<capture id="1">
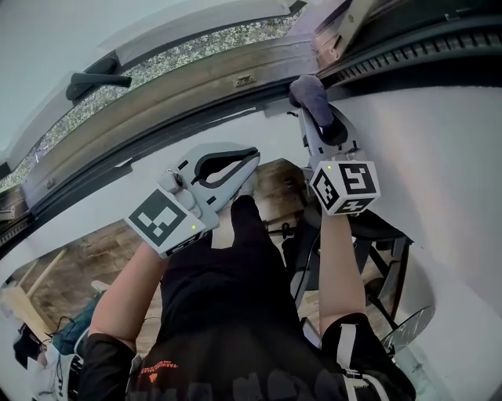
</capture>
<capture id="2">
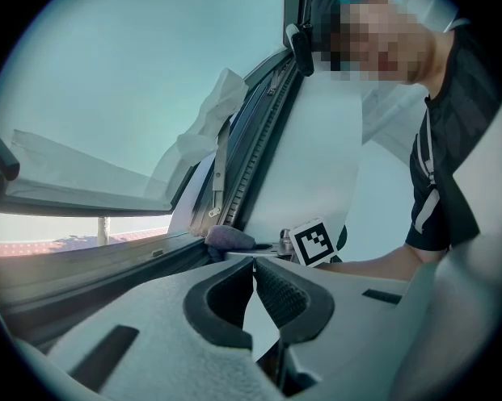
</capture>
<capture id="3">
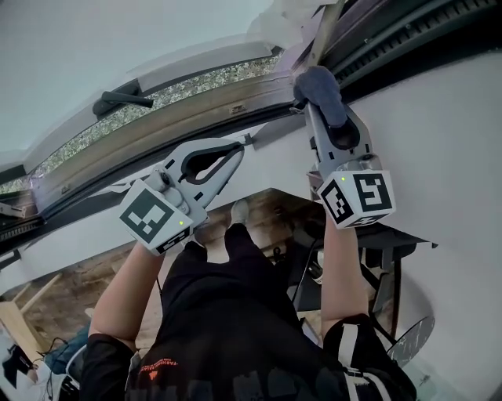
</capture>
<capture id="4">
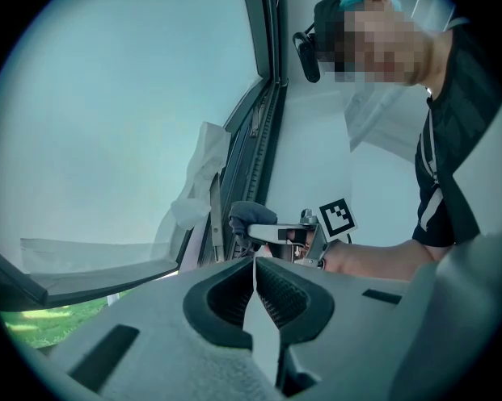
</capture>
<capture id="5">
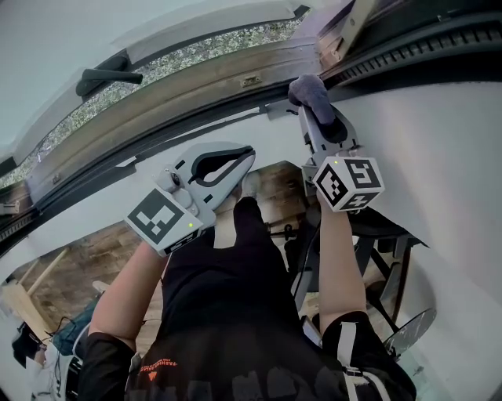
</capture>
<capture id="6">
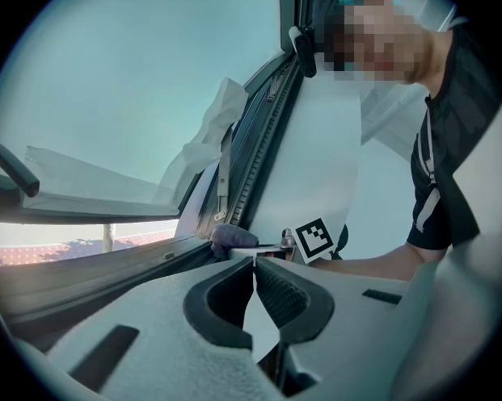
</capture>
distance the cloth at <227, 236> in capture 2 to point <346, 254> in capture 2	0.415 m
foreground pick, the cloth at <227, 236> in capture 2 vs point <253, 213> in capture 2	the cloth at <227, 236> in capture 2
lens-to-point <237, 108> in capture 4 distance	0.353 m
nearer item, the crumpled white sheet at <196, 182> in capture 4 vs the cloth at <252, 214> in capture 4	the cloth
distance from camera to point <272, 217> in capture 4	0.232 m
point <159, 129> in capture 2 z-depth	0.186 m
